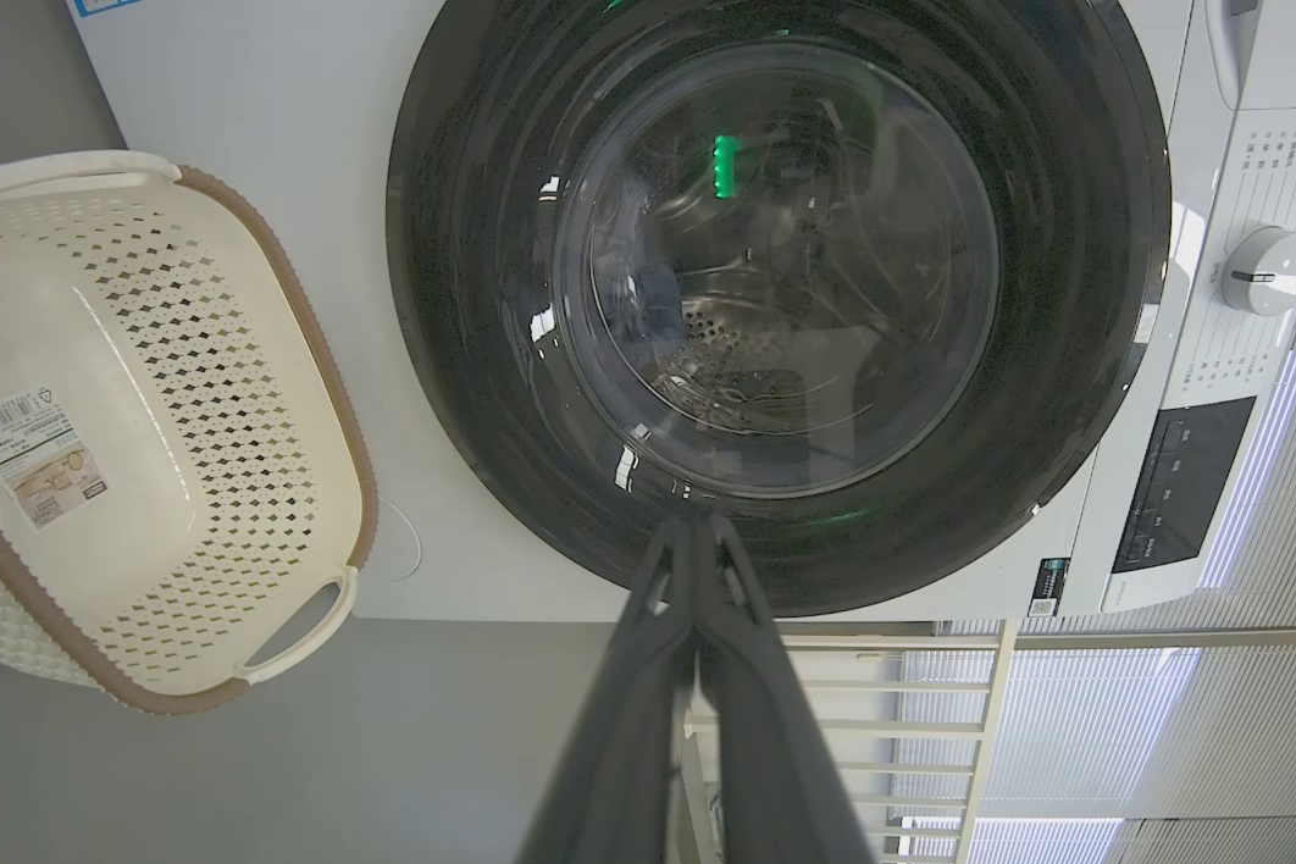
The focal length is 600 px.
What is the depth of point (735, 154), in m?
0.386
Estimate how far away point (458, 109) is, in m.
0.331
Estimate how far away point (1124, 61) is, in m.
0.280
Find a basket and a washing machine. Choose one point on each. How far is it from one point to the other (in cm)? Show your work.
Basket: pixel (156, 492), depth ≈ 42.4 cm
Washing machine: pixel (829, 270), depth ≈ 41.0 cm
Offset in the image plane ≈ 51.2 cm
Depth offset = 42.4 - 41.0 = 1.4 cm
Straight-line distance = sqrt(offset in the image plane^2 + depth offset^2) = sqrt(51.2^2 + 1.4^2) = 51.2 cm
